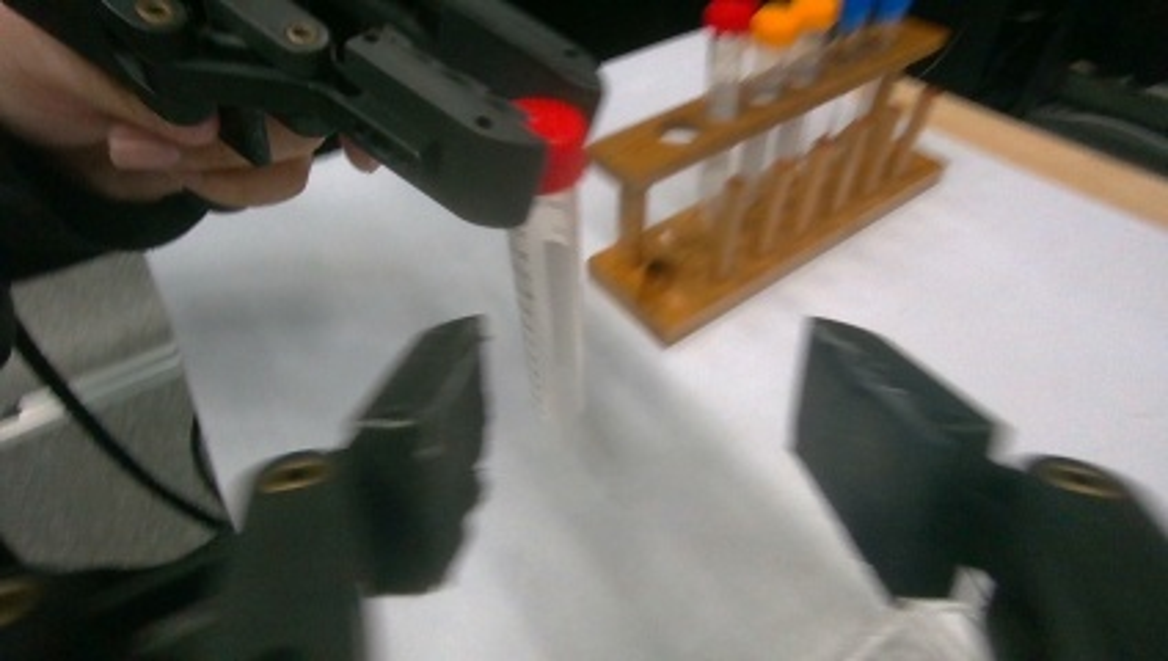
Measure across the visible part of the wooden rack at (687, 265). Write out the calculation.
Physical span ≈ 20.6 cm
Edge pixels: (592, 259), (926, 116)
Apparent span = √((926 - 592)² + (259 - 116)²) = 363 px
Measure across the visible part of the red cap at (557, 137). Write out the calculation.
Physical span ≈ 1.9 cm
Edge pixels: (547, 100), (571, 184)
Apparent span = √((571 - 547)² + (184 - 100)²) = 87 px
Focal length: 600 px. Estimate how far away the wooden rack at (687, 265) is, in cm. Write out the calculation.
Distance = focal length × physical span / apparent span = 600 × 20.6 / 363 = 34.0 cm
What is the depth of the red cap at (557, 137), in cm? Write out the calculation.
Distance = focal length × physical span / apparent span = 600 × 1.9 / 87 = 13.1 cm
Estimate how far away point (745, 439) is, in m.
0.265
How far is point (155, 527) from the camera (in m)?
0.933
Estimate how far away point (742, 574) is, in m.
0.225
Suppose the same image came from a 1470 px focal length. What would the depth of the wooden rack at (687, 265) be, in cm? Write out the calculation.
Distance = focal length × physical span / apparent span = 1470 × 20.6 / 363 = 83.4 cm
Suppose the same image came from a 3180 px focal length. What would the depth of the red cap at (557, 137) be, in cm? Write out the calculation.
Distance = focal length × physical span / apparent span = 3180 × 1.9 / 87 = 69.4 cm
